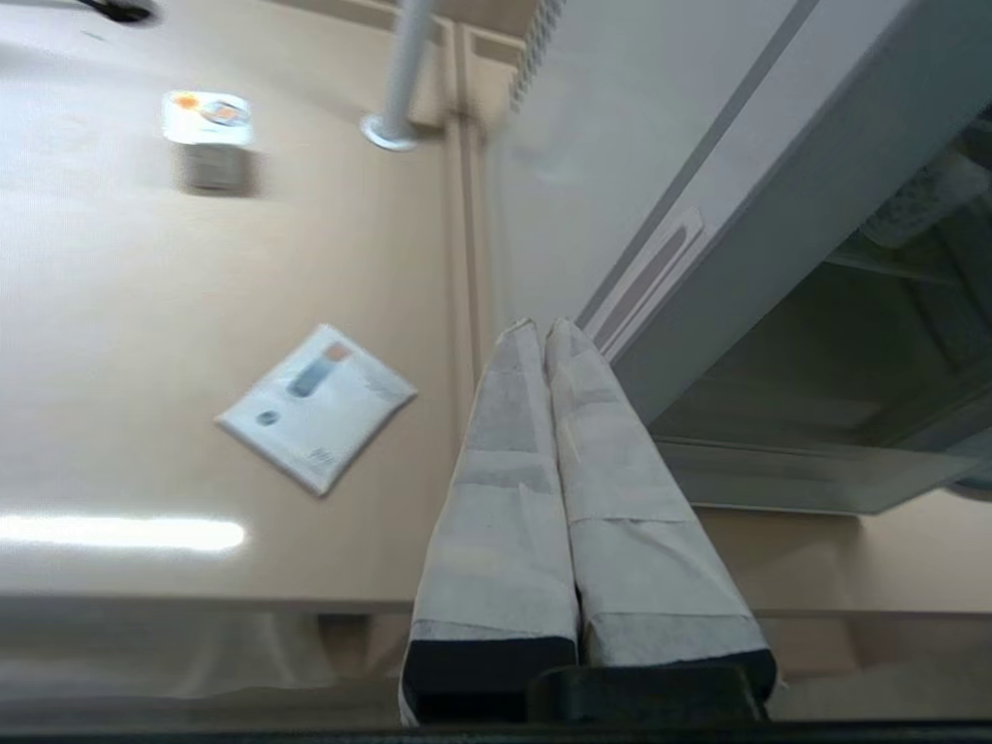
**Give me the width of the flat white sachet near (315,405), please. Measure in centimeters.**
Around 12.7cm.

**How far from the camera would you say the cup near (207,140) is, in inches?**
Around 23.4in.

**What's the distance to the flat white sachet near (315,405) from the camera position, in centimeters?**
Around 54.5cm.

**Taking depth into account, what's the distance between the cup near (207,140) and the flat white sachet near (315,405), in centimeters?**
Around 26.3cm.

